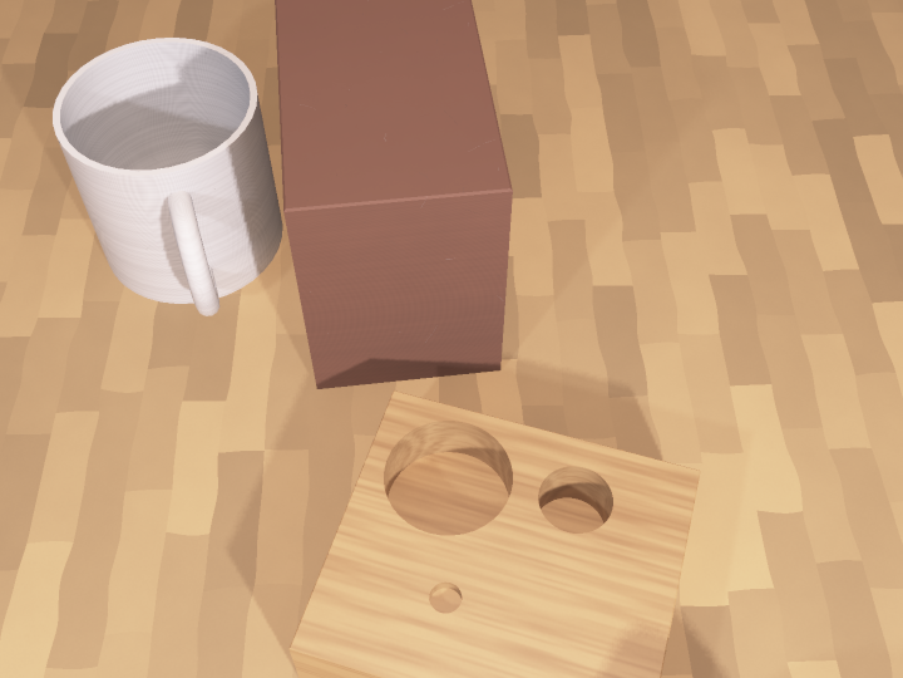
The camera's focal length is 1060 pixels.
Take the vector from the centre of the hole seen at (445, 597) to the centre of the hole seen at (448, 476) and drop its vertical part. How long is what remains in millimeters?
48 millimetres
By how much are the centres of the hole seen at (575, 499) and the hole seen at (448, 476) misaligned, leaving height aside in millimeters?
49 millimetres
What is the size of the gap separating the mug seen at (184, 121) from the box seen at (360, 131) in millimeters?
12 millimetres
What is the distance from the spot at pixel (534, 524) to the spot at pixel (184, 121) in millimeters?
264 millimetres
